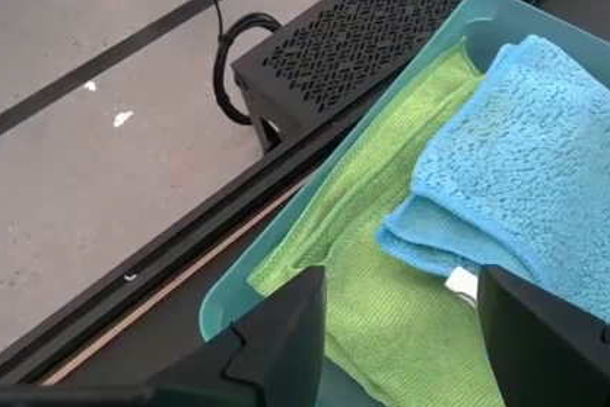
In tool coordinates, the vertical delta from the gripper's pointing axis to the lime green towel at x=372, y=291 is 60 mm down.
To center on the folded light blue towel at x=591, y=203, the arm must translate right.
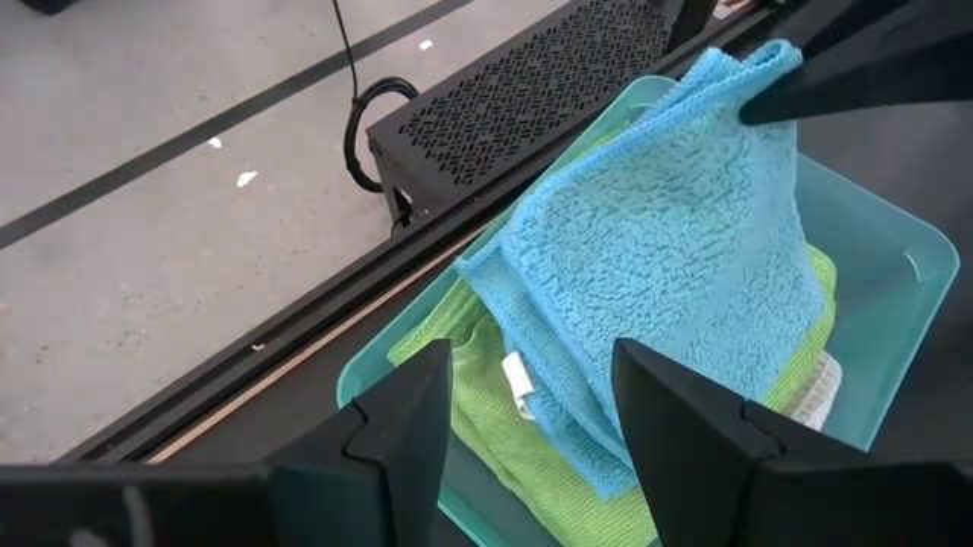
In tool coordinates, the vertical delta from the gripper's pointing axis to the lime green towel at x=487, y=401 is 78 mm down.
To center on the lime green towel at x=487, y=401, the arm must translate left.
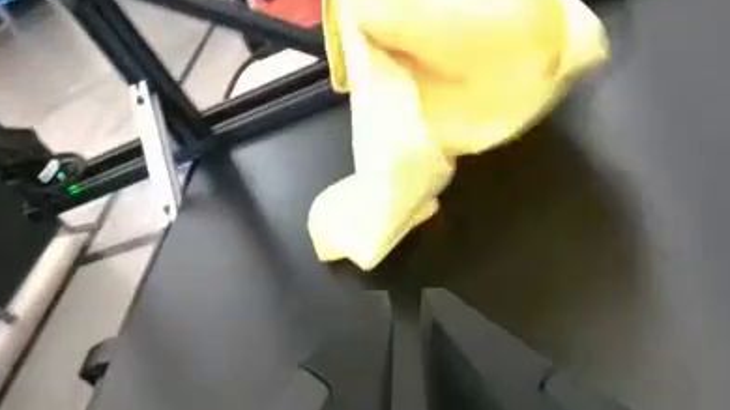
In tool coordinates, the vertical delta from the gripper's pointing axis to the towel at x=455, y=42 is 28 mm up.
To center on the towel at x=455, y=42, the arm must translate right.
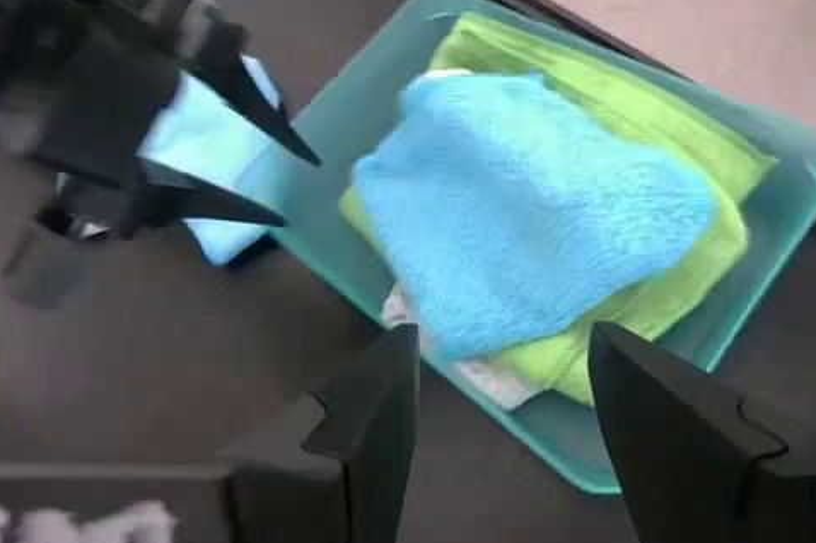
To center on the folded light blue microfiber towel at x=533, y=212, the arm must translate right.
